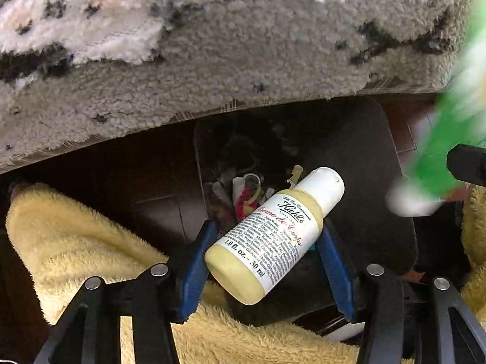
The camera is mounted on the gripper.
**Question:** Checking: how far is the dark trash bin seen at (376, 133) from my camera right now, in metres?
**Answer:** 0.219

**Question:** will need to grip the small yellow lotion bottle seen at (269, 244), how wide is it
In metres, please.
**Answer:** 0.028

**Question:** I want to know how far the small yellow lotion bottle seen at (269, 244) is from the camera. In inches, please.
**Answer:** 3.4

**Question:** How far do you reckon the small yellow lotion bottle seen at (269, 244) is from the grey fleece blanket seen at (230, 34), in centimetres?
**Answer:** 9.1

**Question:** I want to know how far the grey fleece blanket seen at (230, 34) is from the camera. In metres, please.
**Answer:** 0.094

